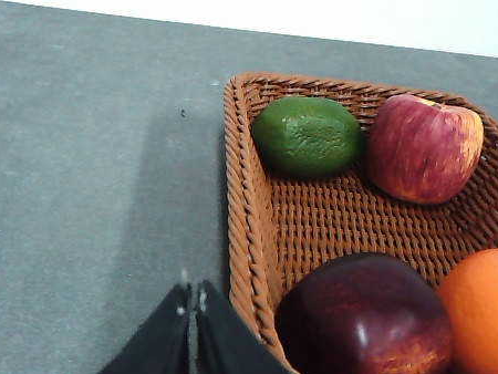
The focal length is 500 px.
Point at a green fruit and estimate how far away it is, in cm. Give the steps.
Location: (308, 135)
Opposite edges: (307, 96), (307, 177)
Apparent size = 177 - 96 = 81 px
True size ≈ 5.7 cm
Distance from the camera = focal length × true size / apparent size = 500 × 5.7 / 81 = 35.2 cm
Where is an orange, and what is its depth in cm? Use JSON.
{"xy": [496, 323], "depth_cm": 20.4}
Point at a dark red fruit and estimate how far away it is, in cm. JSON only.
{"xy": [366, 325], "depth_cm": 19.0}
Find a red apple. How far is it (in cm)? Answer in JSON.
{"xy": [423, 147], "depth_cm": 32.1}
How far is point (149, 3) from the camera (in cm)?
71.0
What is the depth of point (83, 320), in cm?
25.8
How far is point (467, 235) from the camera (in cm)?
33.4
